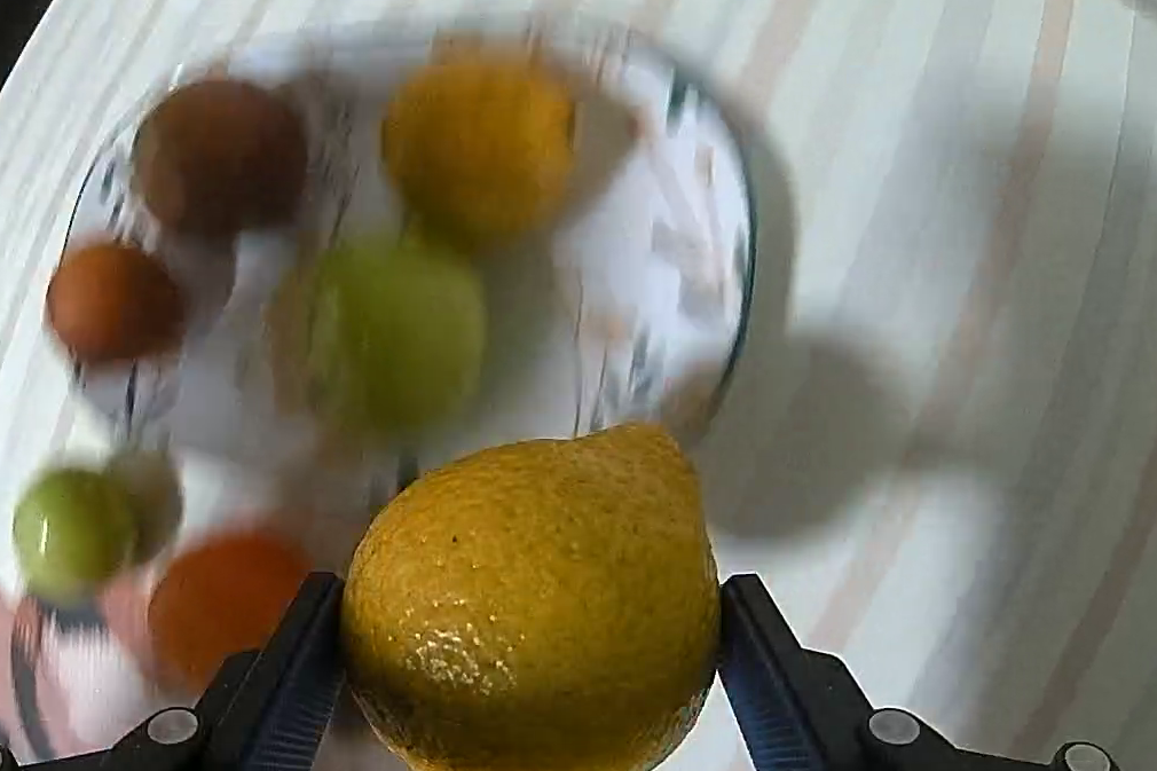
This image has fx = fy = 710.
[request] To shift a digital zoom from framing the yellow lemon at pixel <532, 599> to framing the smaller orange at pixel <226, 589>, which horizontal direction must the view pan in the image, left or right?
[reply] left
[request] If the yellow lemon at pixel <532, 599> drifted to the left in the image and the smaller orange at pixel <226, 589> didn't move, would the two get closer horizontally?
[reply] yes
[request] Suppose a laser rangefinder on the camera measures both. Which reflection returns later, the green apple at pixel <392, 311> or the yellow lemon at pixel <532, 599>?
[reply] the green apple
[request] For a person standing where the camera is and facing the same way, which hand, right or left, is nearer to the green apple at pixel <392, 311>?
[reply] left
